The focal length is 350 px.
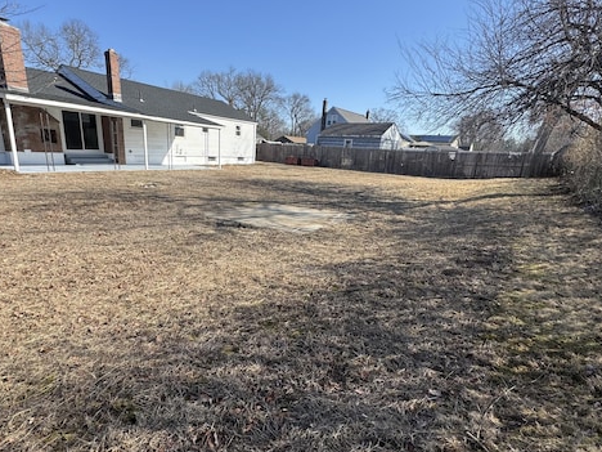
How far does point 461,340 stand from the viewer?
8.89 feet

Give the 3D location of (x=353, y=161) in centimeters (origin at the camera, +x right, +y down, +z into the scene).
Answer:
(377, -475, 2759)

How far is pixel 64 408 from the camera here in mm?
1769

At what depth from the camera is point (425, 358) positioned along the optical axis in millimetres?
2460

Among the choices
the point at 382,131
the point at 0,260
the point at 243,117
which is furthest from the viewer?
the point at 382,131

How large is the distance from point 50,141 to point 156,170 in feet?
13.9

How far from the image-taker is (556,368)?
7.71ft

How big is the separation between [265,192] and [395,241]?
605cm

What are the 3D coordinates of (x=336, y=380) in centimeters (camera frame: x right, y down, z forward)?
(21, 97, 217)

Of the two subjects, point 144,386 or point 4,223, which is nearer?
point 144,386

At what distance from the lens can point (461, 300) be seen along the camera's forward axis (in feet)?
11.3

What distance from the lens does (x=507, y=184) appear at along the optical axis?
16260 mm

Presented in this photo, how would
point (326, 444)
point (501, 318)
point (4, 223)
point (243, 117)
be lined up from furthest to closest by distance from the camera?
point (243, 117), point (4, 223), point (501, 318), point (326, 444)

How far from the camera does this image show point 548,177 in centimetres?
2057

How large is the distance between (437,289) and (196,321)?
2447 mm

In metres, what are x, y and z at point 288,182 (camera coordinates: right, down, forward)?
(-0.58, -1.77, 14.88)

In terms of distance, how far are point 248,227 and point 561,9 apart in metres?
7.39

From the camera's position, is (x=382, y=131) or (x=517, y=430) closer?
(x=517, y=430)

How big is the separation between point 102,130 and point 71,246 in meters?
14.2

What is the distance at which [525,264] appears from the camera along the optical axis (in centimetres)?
456

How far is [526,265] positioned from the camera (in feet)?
14.8

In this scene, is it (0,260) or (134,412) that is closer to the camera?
(134,412)

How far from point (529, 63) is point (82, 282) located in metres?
9.73
